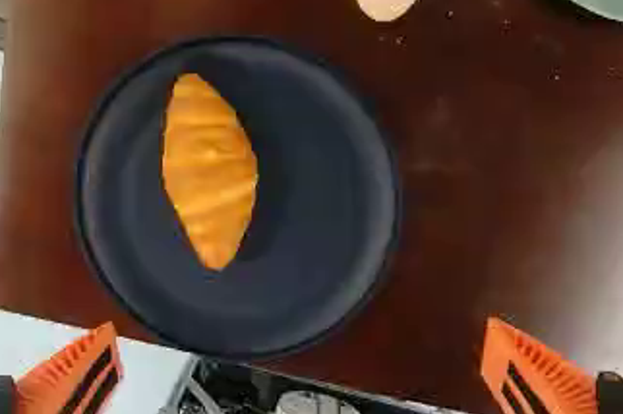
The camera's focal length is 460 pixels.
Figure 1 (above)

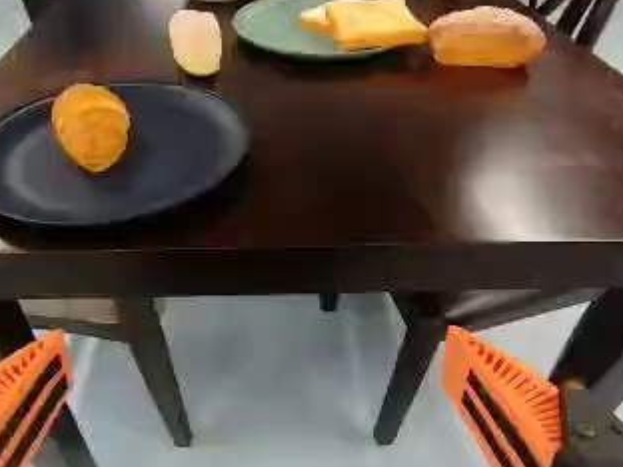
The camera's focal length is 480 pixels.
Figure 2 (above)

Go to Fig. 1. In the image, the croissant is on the left.
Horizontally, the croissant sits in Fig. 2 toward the left.
